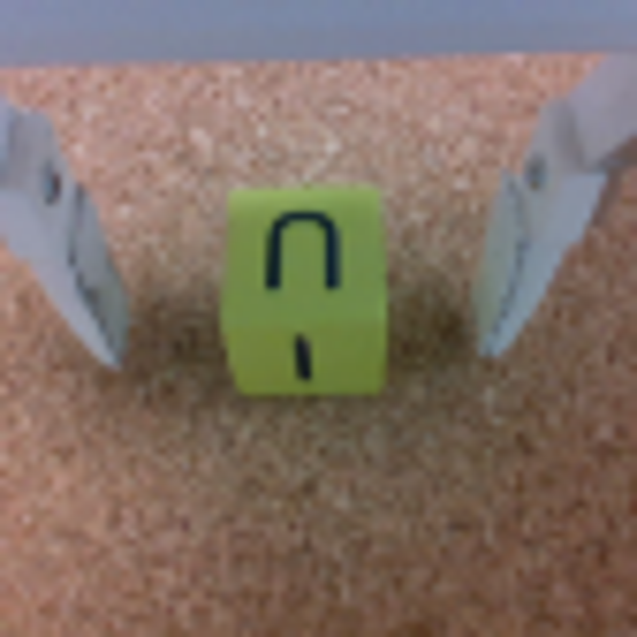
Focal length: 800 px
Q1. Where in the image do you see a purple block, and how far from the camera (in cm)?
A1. I can't spot any purple block.

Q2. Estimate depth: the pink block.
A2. I can't answer that: there isn't a pink block in the photo.

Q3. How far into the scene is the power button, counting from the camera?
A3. I don't see the power button anywhere in the frame.

